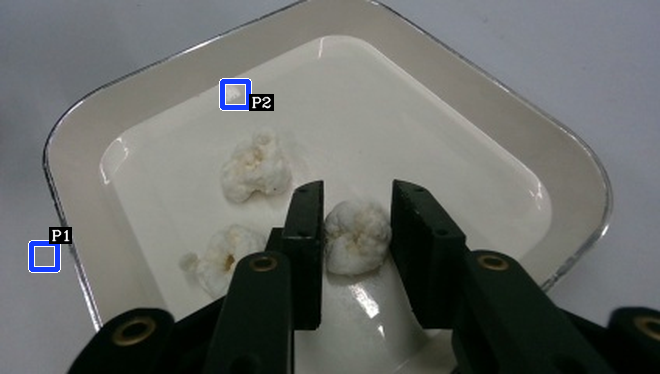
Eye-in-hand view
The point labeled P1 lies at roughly one hundred fifteen millimetres from the camera.
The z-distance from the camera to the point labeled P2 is one hundred fifty-two millimetres.
